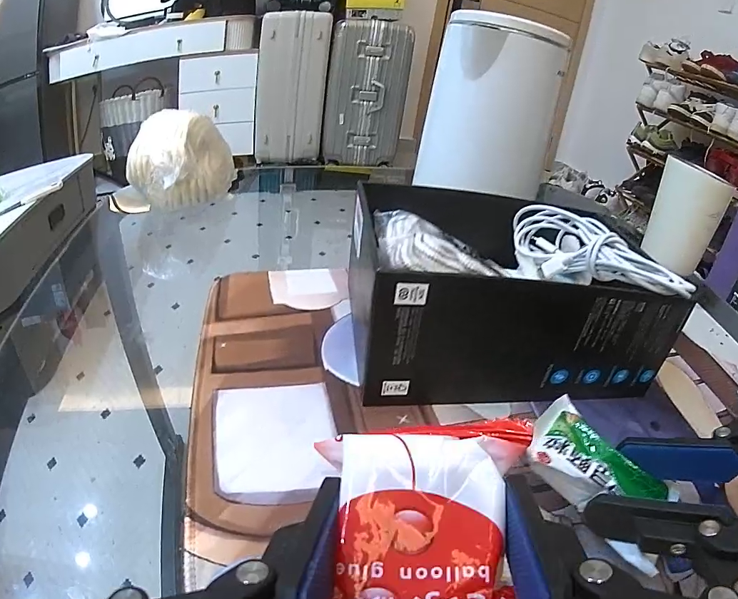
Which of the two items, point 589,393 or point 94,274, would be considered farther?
point 94,274

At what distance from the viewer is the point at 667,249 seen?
15.25 inches

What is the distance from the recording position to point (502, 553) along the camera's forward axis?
88mm

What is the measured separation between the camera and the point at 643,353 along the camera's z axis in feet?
0.645

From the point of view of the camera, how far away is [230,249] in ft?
1.114

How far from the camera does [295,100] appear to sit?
1755mm

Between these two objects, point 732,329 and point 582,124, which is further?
point 582,124

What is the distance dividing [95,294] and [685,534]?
36.3 centimetres

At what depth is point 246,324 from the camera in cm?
24.6

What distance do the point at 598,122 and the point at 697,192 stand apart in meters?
2.324

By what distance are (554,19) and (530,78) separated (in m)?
2.493

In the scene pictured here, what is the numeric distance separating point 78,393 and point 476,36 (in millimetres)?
423

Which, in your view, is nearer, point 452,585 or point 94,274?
point 452,585

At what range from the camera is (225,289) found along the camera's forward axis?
27.3 cm

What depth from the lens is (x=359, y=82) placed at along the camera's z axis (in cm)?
174.0

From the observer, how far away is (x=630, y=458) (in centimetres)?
14.3

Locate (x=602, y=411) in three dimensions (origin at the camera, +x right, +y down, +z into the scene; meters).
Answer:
(0.126, 0.058, 0.207)

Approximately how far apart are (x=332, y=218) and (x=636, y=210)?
6.051 ft

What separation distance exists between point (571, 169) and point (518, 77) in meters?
2.401

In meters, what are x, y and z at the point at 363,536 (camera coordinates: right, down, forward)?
(-0.002, 0.054, 0.091)

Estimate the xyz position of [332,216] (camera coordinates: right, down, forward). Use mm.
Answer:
(-36, -80, 414)

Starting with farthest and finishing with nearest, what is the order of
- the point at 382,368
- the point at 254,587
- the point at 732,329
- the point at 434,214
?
the point at 732,329 > the point at 434,214 > the point at 382,368 > the point at 254,587

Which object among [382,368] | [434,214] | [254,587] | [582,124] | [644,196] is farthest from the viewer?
[582,124]
